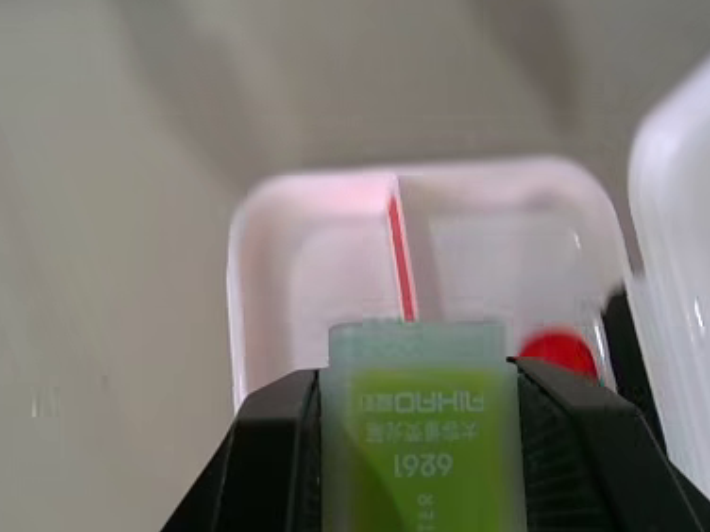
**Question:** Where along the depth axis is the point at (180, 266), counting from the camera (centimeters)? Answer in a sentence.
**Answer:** The depth of the point at (180, 266) is 17.1 cm.

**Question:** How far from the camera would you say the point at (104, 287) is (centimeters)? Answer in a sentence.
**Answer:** Relative to the camera, the point at (104, 287) sits at a depth of 16.8 cm.

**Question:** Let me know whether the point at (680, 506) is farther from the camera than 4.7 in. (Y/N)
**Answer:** N

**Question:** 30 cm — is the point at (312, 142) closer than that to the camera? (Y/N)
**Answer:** Y

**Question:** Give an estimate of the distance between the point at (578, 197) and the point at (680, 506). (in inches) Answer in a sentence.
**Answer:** The point at (578, 197) and the point at (680, 506) sit about 4.9 in from each other.

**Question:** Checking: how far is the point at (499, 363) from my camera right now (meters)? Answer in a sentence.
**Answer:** The point at (499, 363) is at a depth of 0.091 m.

